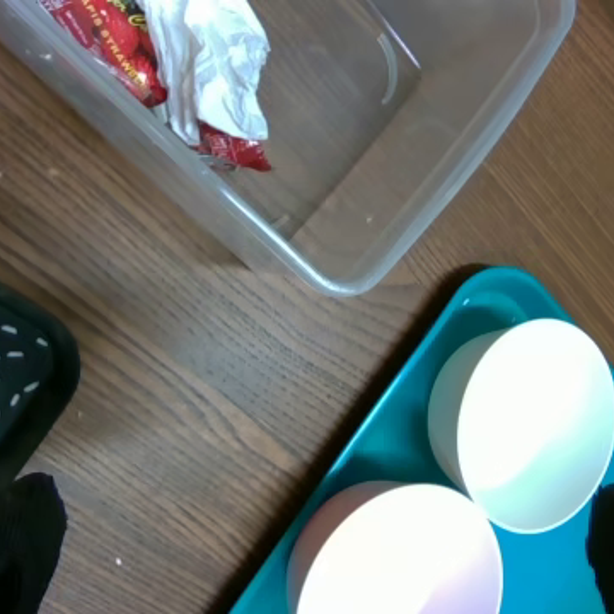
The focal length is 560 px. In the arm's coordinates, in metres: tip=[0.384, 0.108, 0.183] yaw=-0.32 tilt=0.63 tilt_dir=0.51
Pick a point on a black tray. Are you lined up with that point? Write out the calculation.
Black tray: pixel (46, 365)
Going straight down, the gripper lands at: (152, 373)
Gap right in the picture ~ -0.045 m
Gap up in the picture ~ 0.006 m
Picture right, in the arm's axes = (cos(yaw), sin(yaw)) = (cos(-0.32), sin(-0.32)) = (0.949, -0.315)
Picture up, in the arm's axes = (-sin(yaw), cos(yaw)) = (0.315, 0.949)
Move = gap right * picture right + gap up * picture up = -0.045 * (0.949, -0.315) + 0.006 * (0.315, 0.949) = (-0.041, 0.020) m
Target = tip + move = (0.384, 0.108) + (-0.041, 0.020) = (0.343, 0.128) m
Length of the move = sqrt((-0.041)**2 + 0.020**2) = 0.046 m
Lined up (within 0.02 m)? 0.046 >= 0.02, so no
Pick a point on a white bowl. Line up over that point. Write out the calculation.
White bowl: pixel (396, 555)
Going straight down, the gripper lands at: (152, 373)
Gap right in the picture ~ 0.127 m
Gap up in the picture ~ -0.103 m
Picture right, in the arm's axes = (cos(yaw), sin(yaw)) = (cos(-0.32), sin(-0.32)) = (0.949, -0.315)
Picture up, in the arm's axes = (-sin(yaw), cos(yaw)) = (0.315, 0.949)
Move = gap right * picture right + gap up * picture up = 0.127 * (0.949, -0.315) + (-0.103) * (0.315, 0.949) = (0.088, -0.138) m
Target = tip + move = (0.384, 0.108) + (0.088, -0.138) = (0.472, -0.030) m
Length of the move = sqrt(0.088**2 + (-0.138)**2) = 0.164 m
Lined up before the move (within 0.02 m)? 0.164 >= 0.02, so no
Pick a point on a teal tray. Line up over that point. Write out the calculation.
Teal tray: pixel (502, 299)
Going straight down, the gripper lands at: (152, 373)
Gap right in the picture ~ 0.212 m
Gap up in the picture ~ 0.039 m
Picture right, in the arm's axes = (cos(yaw), sin(yaw)) = (cos(-0.32), sin(-0.32)) = (0.949, -0.315)
Picture up, in the arm's axes = (-sin(yaw), cos(yaw)) = (0.315, 0.949)
Move = gap right * picture right + gap up * picture up = 0.212 * (0.949, -0.315) + 0.039 * (0.315, 0.949) = (0.213, -0.030) m
Target = tip + move = (0.384, 0.108) + (0.213, -0.030) = (0.597, 0.078) m
Length of the move = sqrt(0.213**2 + (-0.030)**2) = 0.215 m
Lined up before the move (within 0.02 m)? 0.215 >= 0.02, so no
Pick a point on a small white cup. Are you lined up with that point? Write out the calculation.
Small white cup: pixel (524, 398)
Going straight down, the gripper lands at: (152, 373)
Gap right in the picture ~ 0.220 m
Gap up in the picture ~ -0.023 m
Picture right, in the arm's axes = (cos(yaw), sin(yaw)) = (cos(-0.32), sin(-0.32)) = (0.949, -0.315)
Picture up, in the arm's axes = (-sin(yaw), cos(yaw)) = (0.315, 0.949)
Move = gap right * picture right + gap up * picture up = 0.220 * (0.949, -0.315) + (-0.023) * (0.315, 0.949) = (0.202, -0.091) m
Target = tip + move = (0.384, 0.108) + (0.202, -0.091) = (0.586, 0.017) m
Length of the move = sqrt(0.202**2 + (-0.091)**2) = 0.222 m
Lined up (within 0.02 m)? 0.222 >= 0.02, so no
